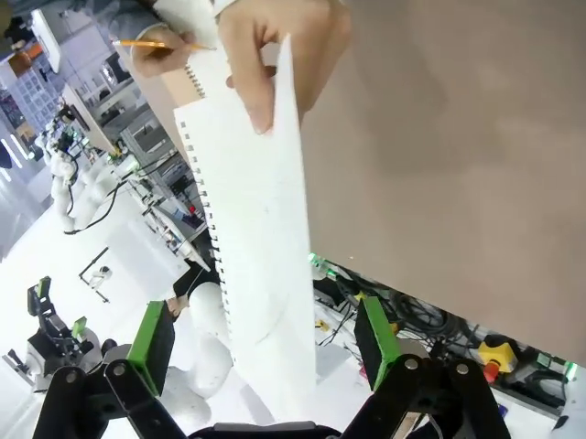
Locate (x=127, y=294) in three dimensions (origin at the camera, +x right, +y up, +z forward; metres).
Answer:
(-1.427, -0.591, 2.588)

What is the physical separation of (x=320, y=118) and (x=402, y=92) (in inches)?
4.59

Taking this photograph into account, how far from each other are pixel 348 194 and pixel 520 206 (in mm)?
225

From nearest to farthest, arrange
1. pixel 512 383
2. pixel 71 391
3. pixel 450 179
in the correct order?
pixel 71 391 → pixel 450 179 → pixel 512 383

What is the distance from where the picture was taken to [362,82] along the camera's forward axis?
0.278 meters

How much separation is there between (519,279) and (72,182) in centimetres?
258.7

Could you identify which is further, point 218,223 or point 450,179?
point 450,179

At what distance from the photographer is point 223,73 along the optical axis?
41.1 centimetres

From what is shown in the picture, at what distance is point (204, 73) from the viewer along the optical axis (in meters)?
0.443

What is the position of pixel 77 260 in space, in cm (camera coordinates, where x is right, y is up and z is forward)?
(-189.6, -29.7, 248.7)

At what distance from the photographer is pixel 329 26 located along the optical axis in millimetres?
153

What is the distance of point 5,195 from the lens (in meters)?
3.403

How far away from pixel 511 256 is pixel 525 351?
0.447 m

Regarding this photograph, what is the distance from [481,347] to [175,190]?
2.257 m

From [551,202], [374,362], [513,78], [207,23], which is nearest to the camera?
[374,362]

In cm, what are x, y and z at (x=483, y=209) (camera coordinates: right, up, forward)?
(17.9, 1.6, 27.8)

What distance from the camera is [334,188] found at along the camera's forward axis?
0.440 m

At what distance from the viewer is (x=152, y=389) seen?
0.321ft

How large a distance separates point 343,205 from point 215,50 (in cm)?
27.1

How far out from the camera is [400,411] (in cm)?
7.5

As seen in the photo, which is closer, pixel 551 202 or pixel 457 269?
pixel 551 202

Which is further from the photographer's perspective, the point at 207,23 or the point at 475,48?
the point at 207,23

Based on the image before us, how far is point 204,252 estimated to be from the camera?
252.1 centimetres
